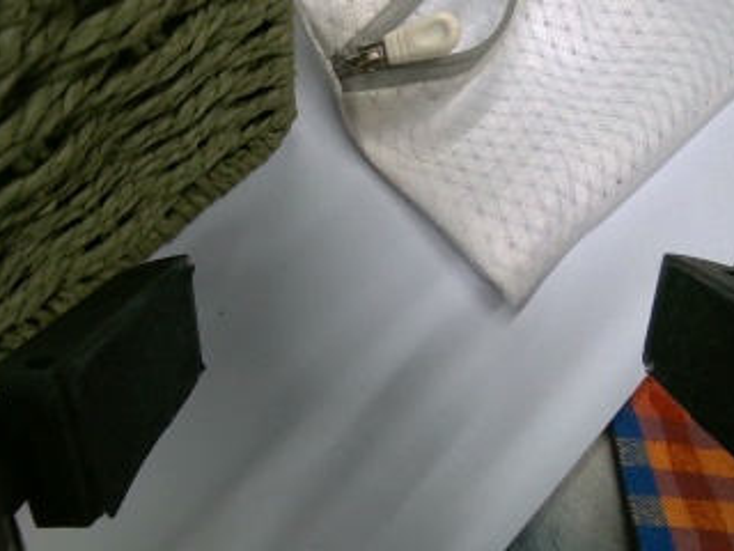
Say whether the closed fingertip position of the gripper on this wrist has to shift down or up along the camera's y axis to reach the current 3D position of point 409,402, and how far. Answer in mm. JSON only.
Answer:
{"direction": "down", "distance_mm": 33}

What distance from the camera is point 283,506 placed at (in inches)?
5.00

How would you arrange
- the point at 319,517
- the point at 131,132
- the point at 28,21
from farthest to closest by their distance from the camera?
the point at 319,517 > the point at 131,132 > the point at 28,21

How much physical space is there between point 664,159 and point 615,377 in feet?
0.24

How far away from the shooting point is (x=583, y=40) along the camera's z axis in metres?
0.16

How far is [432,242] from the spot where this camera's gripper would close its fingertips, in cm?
3.7

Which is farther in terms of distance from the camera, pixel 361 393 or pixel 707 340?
pixel 361 393

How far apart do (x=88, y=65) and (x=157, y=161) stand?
1.55 inches

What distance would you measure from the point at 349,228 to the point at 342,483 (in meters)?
0.07

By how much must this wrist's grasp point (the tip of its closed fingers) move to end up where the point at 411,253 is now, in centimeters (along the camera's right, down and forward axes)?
(-0.2, -0.8, 3.3)

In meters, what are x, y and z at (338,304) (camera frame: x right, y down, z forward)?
(-0.008, 0.008, 0.139)

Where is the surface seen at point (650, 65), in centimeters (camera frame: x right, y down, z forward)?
(9.5, -7.1, 16.2)

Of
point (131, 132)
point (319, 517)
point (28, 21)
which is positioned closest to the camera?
point (28, 21)

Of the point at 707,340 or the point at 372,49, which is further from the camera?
the point at 372,49

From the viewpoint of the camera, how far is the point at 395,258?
143 mm

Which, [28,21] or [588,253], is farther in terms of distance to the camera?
[588,253]

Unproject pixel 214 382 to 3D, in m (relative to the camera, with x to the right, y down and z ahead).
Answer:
(-0.040, 0.028, 0.132)

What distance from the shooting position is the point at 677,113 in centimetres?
16.0

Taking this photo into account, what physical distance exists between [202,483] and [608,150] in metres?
0.15

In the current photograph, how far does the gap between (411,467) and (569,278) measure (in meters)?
0.07

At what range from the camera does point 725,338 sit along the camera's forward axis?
73 millimetres

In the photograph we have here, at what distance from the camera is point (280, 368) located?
0.13 meters

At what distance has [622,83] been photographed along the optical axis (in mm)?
159

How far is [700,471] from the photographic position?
13.6 centimetres

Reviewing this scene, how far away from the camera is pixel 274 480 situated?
128 millimetres

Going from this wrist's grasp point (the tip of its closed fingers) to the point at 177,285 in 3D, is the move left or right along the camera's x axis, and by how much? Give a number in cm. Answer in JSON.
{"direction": "left", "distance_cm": 4.7}

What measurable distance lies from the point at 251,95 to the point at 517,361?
3.93 inches
